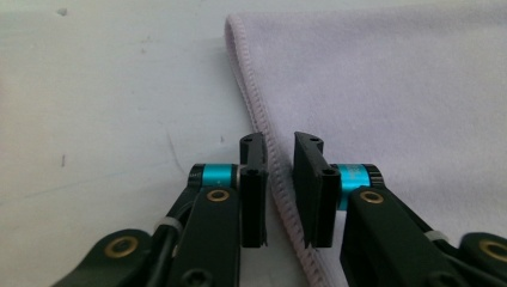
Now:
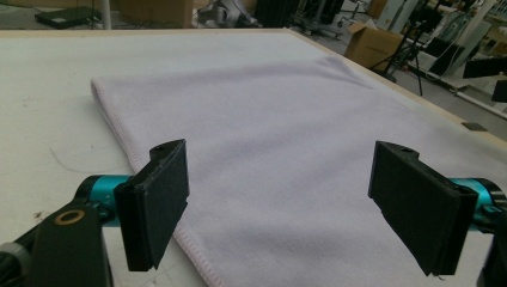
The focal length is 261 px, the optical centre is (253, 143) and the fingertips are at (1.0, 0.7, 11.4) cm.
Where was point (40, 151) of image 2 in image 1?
[155, 138]
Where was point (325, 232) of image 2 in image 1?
out of view
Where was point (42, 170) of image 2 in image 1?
[155, 175]
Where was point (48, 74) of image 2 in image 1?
[173, 0]
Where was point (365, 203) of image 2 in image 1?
out of view
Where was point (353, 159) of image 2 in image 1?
out of view
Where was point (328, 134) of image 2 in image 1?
out of view
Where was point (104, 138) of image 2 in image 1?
[238, 123]
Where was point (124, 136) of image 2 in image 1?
[265, 128]
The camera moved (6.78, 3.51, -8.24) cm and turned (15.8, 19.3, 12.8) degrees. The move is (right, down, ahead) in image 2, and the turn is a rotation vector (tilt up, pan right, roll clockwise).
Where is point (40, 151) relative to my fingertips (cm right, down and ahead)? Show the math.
Match in image 1: (155, 138)
Lens distortion: small
With the camera's turn undone = (155, 138) rotated by (-15.8, -19.3, -12.8) degrees = (37, 259)
Disparity in y = 259 - 151 = 108 px
Pixels from centre = 259 - 143 = 116 px
Depth = (focal length · move down - pixels from centre · move ahead) / disparity = (261 · 3.51 - 116 · (-8.24)) / 108 = (916.11 - (-955.84)) / 108 = 1871.95 / 108 = 17.3 cm
Right of the camera ≈ -14.4 cm
Down from the camera ≈ 0.5 cm
From the fingertips = (right, down, depth) - fingertips = (-14.4, 0.5, 17.3) - (1.0, 0.7, 11.4) = (-15.4, -0.2, 5.9) cm
If I closed now, would that point be between the fingertips? no
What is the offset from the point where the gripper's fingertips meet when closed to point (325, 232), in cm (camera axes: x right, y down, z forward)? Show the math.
Match in image 1: out of view, so can't triangulate
Estimated depth ≈ 17.9 cm
Right of the camera = (x - centre x) · depth / focal length = (325 - 253) · 17.9 / 261 = 4.9 cm
Down from the camera = (y - centre y) · depth / focal length = (232 - 143) · 17.9 / 261 = 6.1 cm
From the fingertips = (right, down, depth) - fingertips = (4.9, 6.1, 17.9) - (1.0, 0.7, 11.4) = (3.9, 5.4, 6.5) cm
If I closed now, would that point be between the fingertips? no
